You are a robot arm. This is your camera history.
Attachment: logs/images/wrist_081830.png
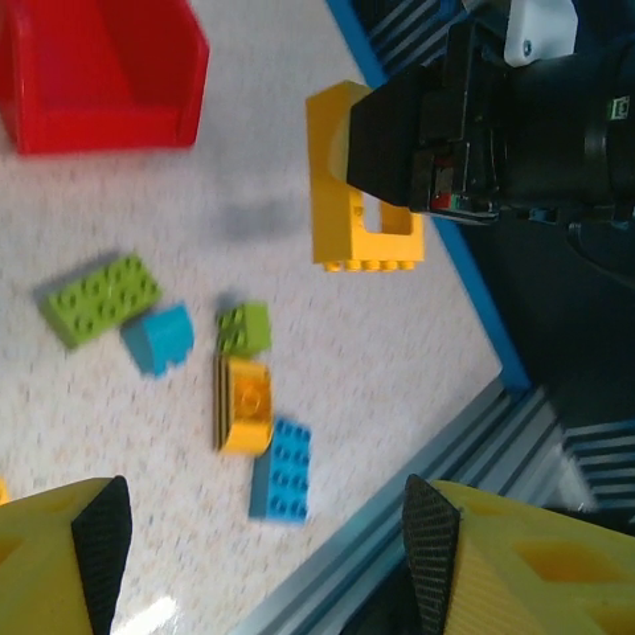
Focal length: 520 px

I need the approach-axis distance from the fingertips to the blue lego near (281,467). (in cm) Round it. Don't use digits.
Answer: Eighteen centimetres.
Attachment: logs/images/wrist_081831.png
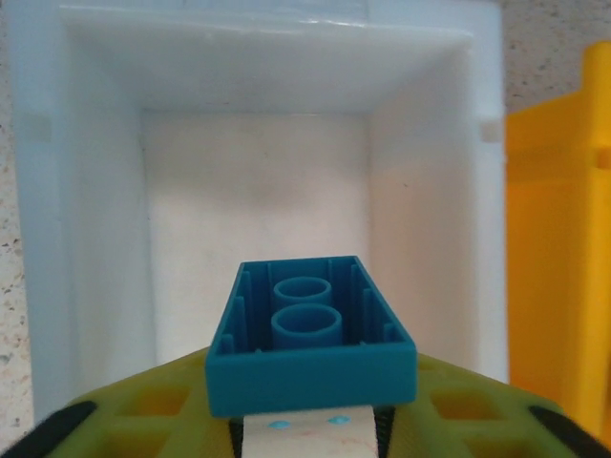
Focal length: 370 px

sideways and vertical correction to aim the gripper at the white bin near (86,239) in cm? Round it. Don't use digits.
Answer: Six centimetres left, three centimetres up.
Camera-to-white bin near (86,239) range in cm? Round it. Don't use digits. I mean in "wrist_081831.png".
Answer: Nine centimetres.
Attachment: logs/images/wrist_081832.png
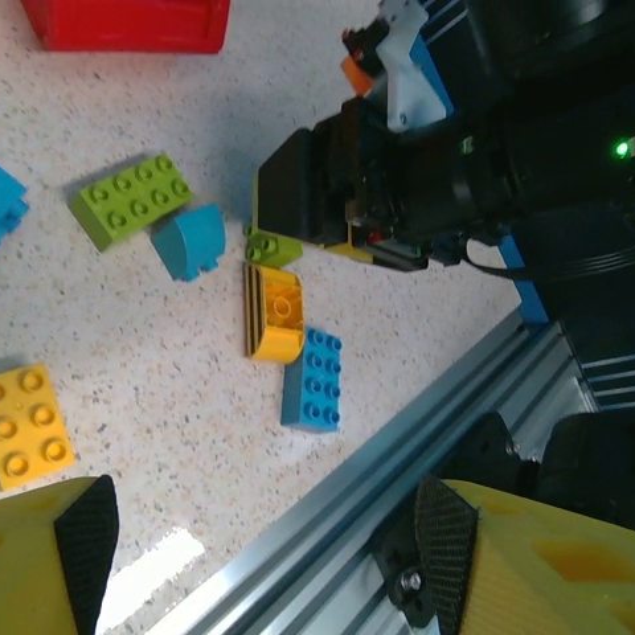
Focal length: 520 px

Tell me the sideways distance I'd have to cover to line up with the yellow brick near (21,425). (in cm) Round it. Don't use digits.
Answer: Eleven centimetres left.
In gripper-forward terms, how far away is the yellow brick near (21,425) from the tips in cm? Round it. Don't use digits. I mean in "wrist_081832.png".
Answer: Ten centimetres.
